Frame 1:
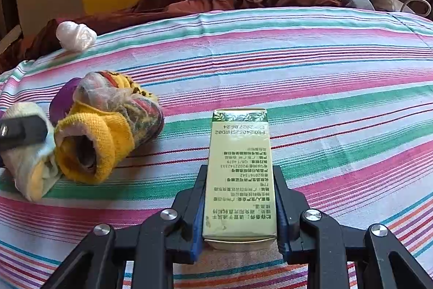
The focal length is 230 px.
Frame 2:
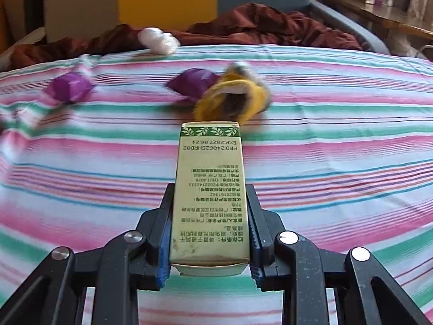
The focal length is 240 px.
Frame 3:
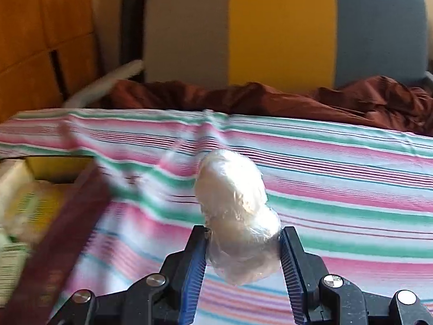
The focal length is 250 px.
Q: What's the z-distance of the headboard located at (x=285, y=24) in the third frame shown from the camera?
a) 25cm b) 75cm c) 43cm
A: b
